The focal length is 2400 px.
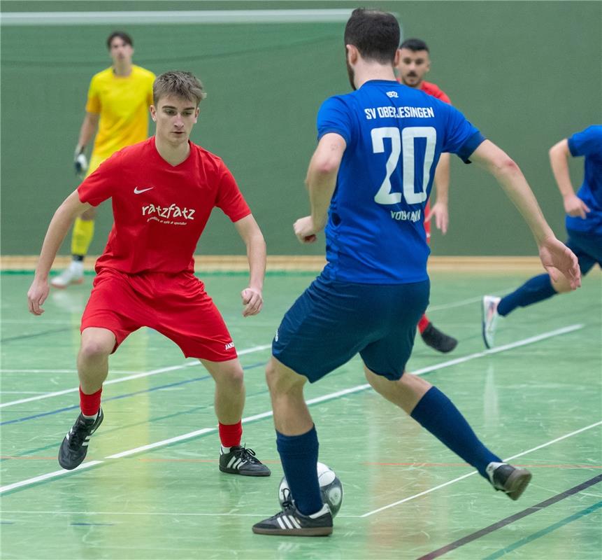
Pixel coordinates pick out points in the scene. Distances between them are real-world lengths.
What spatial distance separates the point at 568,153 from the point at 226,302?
8.42 metres

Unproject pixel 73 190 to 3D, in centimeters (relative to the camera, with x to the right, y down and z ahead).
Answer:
(-290, -114, 3056)

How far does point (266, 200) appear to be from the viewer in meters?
28.5

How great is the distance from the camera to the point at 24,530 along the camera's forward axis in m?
9.49

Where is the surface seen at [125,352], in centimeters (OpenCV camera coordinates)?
(-137, 56, 1872)

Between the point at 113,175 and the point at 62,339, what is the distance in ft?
28.6

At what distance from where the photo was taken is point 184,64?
29.7 m

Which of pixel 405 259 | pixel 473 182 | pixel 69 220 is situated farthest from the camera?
pixel 473 182

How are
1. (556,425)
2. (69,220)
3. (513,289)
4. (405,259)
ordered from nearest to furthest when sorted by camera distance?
1. (405,259)
2. (69,220)
3. (556,425)
4. (513,289)

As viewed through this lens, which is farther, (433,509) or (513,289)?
(513,289)

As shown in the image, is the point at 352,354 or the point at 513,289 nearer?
the point at 352,354

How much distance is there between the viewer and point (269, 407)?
14.5 m

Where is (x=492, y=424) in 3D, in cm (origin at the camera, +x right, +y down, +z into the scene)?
(107, 81, 1342)

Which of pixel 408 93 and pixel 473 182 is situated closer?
pixel 408 93

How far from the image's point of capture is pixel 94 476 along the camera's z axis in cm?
1121

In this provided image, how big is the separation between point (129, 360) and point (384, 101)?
372 inches

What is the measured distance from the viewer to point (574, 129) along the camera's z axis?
2964 cm

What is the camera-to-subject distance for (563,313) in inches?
880

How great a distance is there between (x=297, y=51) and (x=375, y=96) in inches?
791

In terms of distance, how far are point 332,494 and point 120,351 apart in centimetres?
932

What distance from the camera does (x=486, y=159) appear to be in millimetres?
9000

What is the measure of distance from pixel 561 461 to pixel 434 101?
309cm

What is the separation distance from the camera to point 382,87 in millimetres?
8875
